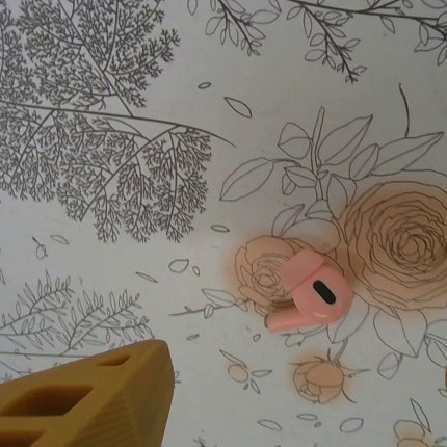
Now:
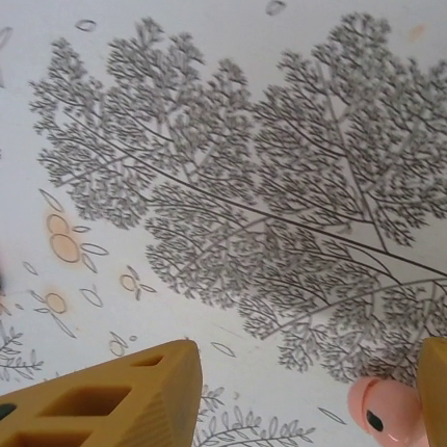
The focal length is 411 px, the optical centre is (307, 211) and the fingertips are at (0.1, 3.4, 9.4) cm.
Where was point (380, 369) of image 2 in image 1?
[162, 221]
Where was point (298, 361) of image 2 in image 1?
[109, 232]
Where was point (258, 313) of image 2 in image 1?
[71, 197]
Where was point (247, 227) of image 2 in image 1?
[42, 123]
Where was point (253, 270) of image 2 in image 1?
[57, 160]
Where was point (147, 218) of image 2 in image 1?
out of view
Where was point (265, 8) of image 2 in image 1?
out of view
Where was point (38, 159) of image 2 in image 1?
out of view
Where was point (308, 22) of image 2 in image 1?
out of view
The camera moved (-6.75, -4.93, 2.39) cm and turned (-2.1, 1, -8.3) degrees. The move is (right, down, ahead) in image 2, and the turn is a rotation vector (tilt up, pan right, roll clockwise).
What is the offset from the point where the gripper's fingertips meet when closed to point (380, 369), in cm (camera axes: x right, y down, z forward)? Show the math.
Same point in image 1: (162, 221)
Lens distortion: small
With the camera's turn undone = (162, 221) rotated by (2.1, -1, 8.3) degrees = (155, 184)
Parallax in x = 155 - 380 = -225 px
Pixels from centre = 155 - 307 = -152 px
Depth = (focal length * move right - pixels from centre * move ahead) / parallax = (411 * (-6.75) - (-152) * 2.39) / (-225) = (-2774.25 - (-363.28)) / (-225) = -2410.97 / (-225) = 10.7 cm
Right of the camera = (x - centre x) * depth / focal length = (380 - 307) * 10.7 / 411 = 1.9 cm
Down from the camera = (y - centre y) * depth / focal length = (369 - 211) * 10.7 / 411 = 4.1 cm
Offset = (right, down, depth) - fingertips = (1.9, 4.1, 10.7) - (0.1, 3.4, 9.4) = (1.8, 0.7, 1.3) cm
Between the fingers? maybe
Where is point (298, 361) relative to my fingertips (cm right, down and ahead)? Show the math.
Same point in image 1: (109, 232)
Lens distortion: small
With the camera's turn undone = (109, 232) rotated by (2.1, -1, 8.3) degrees = (100, 188)
Parallax in x = 100 - 298 = -198 px
Pixels from centre = 100 - 307 = -207 px
Depth = (focal length * move right - pixels from centre * move ahead) / parallax = (411 * (-6.75) - (-207) * 2.39) / (-198) = (-2774.25 - (-494.73)) / (-198) = -2279.52 / (-198) = 11.5 cm
Right of the camera = (x - centre x) * depth / focal length = (298 - 307) * 11.5 / 411 = -0.3 cm
Down from the camera = (y - centre y) * depth / focal length = (361 - 211) * 11.5 / 411 = 4.2 cm
Offset = (right, down, depth) - fingertips = (-0.3, 4.2, 11.5) - (0.1, 3.4, 9.4) = (-0.4, 0.8, 2.1) cm
Between the fingers? no
